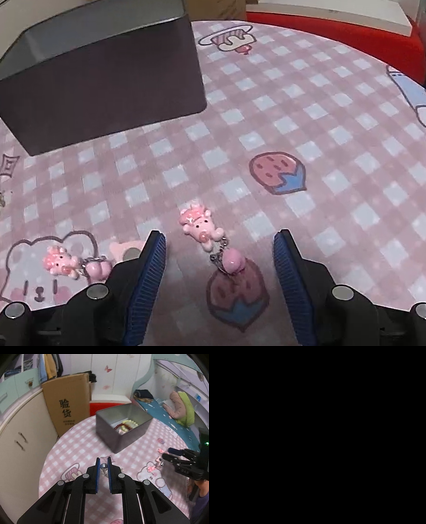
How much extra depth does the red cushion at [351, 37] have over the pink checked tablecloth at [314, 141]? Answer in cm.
Along the depth axis, the red cushion at [351, 37] lies beyond the pink checked tablecloth at [314, 141] by 77.7 cm.
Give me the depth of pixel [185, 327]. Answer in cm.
The camera is separated from pixel [185, 327] by 11.2 cm.
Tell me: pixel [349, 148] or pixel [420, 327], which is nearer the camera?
Of pixel [349, 148] and pixel [420, 327], the one in front from the camera's view is pixel [420, 327].
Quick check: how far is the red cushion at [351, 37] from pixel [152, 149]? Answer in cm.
The red cushion at [351, 37] and pixel [152, 149] are 107.5 cm apart.
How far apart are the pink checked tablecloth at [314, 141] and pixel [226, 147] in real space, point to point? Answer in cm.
The 3D distance between the pink checked tablecloth at [314, 141] and pixel [226, 147] comes to 5.2 cm.
